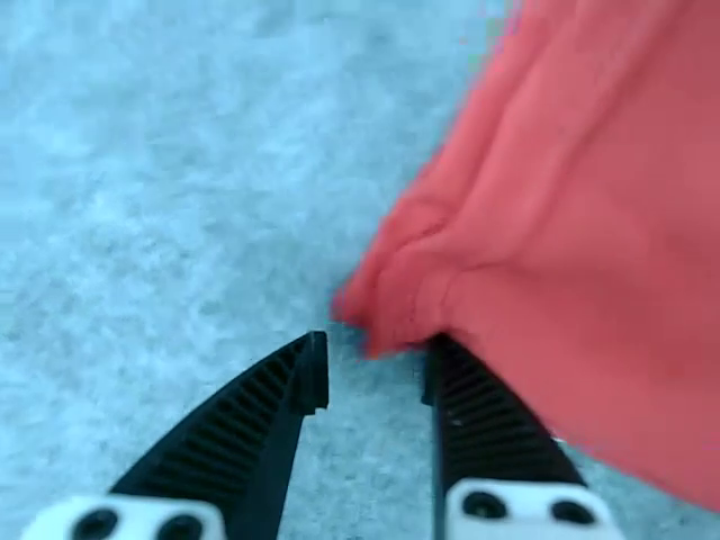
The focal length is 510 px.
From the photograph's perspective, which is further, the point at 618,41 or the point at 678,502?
the point at 678,502

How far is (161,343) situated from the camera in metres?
0.13

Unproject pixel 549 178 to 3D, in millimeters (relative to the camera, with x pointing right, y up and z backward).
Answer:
(44, 19, -112)

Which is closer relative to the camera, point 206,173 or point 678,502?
point 206,173

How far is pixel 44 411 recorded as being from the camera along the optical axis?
145 mm

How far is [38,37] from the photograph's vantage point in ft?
0.33

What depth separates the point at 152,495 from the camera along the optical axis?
0.08m

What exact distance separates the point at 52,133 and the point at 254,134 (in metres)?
0.04

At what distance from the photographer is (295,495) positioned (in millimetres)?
161

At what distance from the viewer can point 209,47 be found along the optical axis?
10.1cm

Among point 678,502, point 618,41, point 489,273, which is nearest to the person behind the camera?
point 618,41

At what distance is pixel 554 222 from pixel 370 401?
0.224ft

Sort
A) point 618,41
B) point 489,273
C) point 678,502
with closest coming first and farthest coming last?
1. point 618,41
2. point 489,273
3. point 678,502

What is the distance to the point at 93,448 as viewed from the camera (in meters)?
0.15

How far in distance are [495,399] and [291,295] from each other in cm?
5.4

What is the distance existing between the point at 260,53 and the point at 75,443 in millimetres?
123

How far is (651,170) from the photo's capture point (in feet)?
0.37

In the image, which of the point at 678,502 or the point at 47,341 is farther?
the point at 678,502

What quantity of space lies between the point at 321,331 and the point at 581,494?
0.07 metres

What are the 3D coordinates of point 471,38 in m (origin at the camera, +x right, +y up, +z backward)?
(0.024, 0.044, -0.101)

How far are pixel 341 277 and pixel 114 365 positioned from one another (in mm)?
66

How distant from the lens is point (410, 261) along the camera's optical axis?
0.12 m

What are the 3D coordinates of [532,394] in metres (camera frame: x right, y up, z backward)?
(0.048, -0.033, -0.132)
